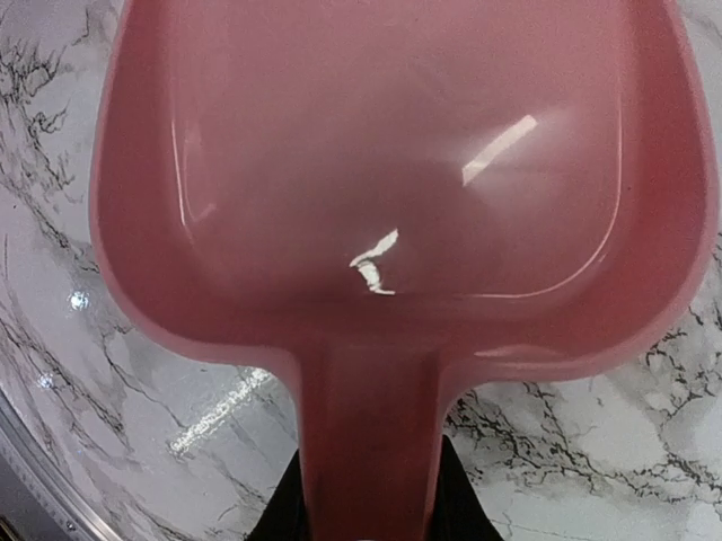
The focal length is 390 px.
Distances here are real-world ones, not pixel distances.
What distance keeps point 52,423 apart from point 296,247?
0.223m

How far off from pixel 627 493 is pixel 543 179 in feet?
0.424

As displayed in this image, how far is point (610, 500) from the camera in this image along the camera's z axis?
0.365ft

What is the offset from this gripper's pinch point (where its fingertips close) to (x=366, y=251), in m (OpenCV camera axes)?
(0.002, -0.056, 0.002)

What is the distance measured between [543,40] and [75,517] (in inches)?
16.20

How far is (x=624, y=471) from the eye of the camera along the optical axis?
0.108 m

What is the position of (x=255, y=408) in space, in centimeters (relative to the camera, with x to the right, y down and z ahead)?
(-3.6, 5.2, 13.6)

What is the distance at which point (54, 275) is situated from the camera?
0.495ft

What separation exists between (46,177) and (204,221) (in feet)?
0.373

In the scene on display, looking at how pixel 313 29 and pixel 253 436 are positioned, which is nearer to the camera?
pixel 313 29

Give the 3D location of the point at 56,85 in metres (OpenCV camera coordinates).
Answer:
(-0.135, -0.084, 0.129)

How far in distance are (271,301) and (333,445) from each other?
44 mm

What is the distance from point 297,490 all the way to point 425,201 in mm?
72

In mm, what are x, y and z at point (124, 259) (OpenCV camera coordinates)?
(-54, -2, 81)

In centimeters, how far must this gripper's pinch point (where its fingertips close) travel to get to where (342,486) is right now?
2.9

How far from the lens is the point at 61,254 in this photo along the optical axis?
14.6 centimetres

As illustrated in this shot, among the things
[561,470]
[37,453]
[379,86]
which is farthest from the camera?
[37,453]

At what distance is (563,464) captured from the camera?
0.113 m

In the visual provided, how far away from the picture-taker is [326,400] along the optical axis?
67 millimetres

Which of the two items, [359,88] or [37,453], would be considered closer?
[359,88]

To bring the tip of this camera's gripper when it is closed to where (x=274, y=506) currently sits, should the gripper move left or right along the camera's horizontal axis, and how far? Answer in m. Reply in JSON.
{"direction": "left", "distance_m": 0.017}

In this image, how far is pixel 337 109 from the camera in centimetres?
9.2

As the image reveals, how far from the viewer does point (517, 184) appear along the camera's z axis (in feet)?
0.287

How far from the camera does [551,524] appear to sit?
119mm

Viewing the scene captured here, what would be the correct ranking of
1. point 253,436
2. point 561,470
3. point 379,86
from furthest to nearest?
point 253,436, point 561,470, point 379,86

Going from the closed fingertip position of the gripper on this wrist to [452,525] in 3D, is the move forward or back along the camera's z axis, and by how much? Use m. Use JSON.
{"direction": "back", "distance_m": 0.031}

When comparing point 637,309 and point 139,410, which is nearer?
point 637,309
